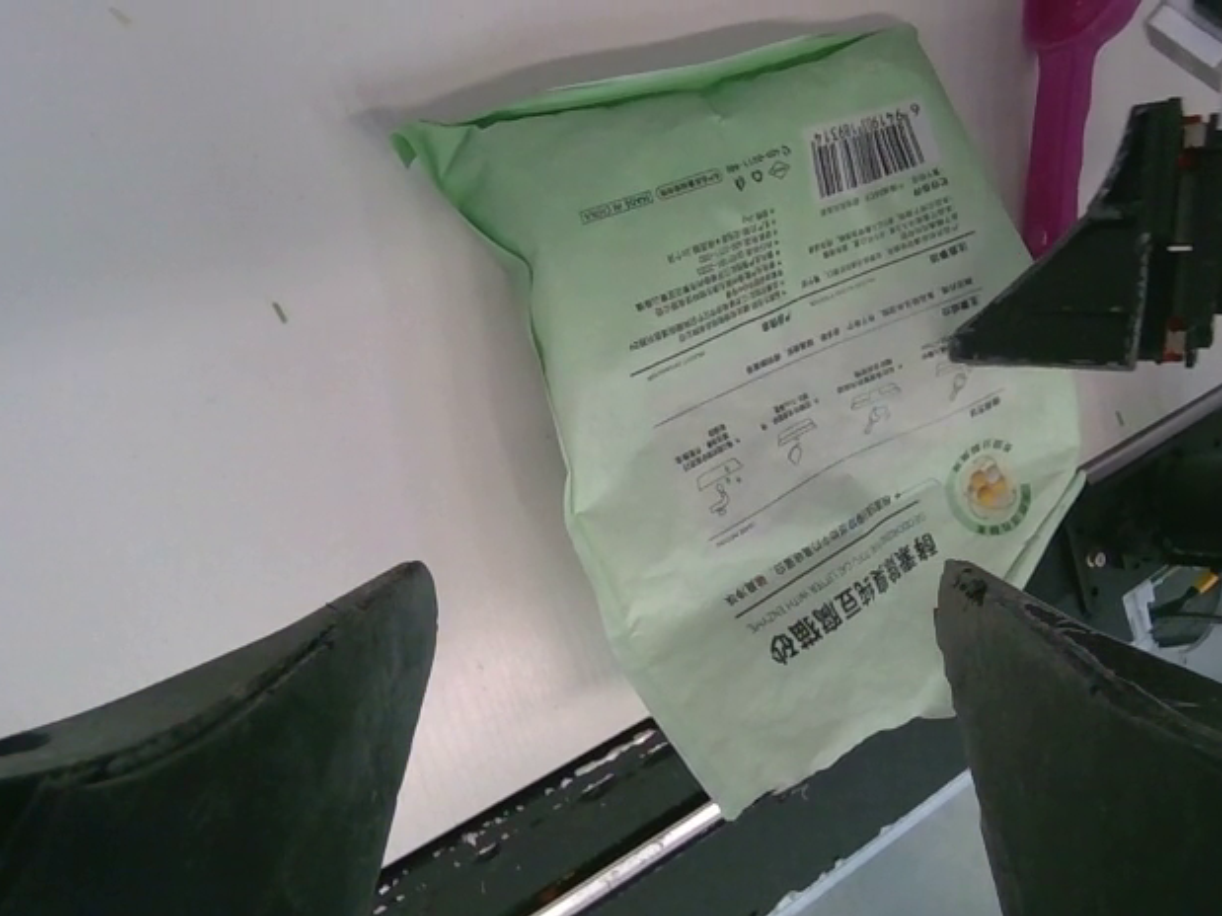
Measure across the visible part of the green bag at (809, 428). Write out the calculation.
Physical size ≈ 29.3 cm
Endpoints: (656, 74), (934, 716)
Apparent size = sqrt((934 - 656)^2 + (716 - 74)^2) = 700 px
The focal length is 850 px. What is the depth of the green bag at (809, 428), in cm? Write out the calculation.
Distance = focal length * physical size / apparent size = 850 * 29.3 / 700 = 35.6 cm
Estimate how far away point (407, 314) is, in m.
0.33
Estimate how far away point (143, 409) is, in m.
0.29
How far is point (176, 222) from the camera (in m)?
0.29
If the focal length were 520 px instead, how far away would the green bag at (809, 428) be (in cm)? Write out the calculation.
Distance = focal length * physical size / apparent size = 520 * 29.3 / 700 = 21.8 cm
